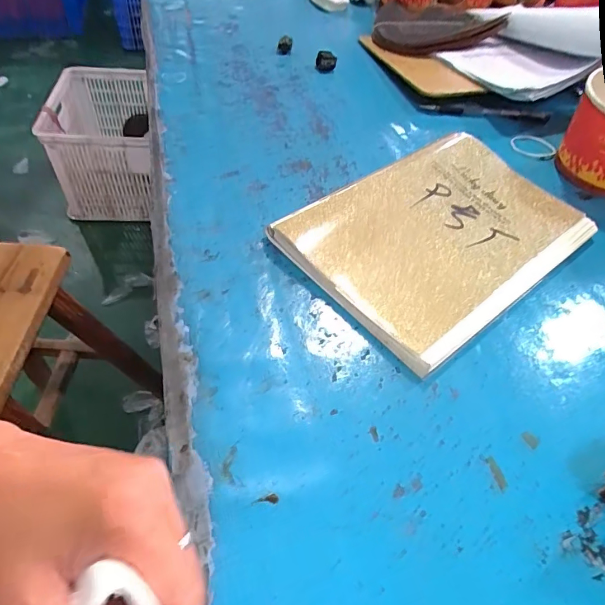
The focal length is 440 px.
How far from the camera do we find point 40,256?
717 mm

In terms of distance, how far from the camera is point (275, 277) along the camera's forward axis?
359 mm

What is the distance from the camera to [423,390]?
11.82 inches

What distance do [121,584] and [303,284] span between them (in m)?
0.24

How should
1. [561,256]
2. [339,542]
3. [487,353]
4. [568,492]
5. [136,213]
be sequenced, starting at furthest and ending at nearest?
[136,213], [561,256], [487,353], [568,492], [339,542]

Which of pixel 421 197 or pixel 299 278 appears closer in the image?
pixel 299 278

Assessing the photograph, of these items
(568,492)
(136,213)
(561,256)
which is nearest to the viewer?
(568,492)

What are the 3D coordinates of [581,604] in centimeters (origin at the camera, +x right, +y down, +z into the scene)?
(14.4, 15.6, 23.0)

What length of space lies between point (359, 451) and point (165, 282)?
19.5 cm

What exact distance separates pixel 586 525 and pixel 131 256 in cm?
150.7

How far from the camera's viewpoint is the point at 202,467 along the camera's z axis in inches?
10.06

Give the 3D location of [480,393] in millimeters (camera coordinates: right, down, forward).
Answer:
(122, 63, 304)

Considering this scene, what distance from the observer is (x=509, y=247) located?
38.3 centimetres

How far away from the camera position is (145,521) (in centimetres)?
17.1

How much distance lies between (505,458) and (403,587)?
0.336 ft

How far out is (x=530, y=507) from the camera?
259 mm

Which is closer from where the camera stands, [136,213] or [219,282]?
[219,282]

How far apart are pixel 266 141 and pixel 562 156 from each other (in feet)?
1.04

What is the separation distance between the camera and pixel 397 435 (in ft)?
0.91

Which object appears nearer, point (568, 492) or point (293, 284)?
point (568, 492)

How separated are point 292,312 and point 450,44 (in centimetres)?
55.3

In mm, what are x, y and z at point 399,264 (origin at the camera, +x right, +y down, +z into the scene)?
(79, -31, 360)

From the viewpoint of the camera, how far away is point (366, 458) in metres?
0.27
